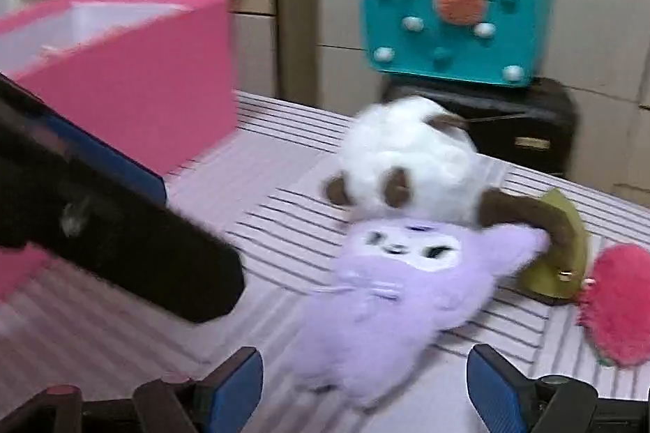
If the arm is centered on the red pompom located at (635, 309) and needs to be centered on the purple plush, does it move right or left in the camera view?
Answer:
left
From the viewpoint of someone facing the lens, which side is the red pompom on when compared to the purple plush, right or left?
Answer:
left
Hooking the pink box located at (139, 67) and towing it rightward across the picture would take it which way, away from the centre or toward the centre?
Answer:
toward the centre
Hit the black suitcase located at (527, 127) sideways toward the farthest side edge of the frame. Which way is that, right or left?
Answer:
left
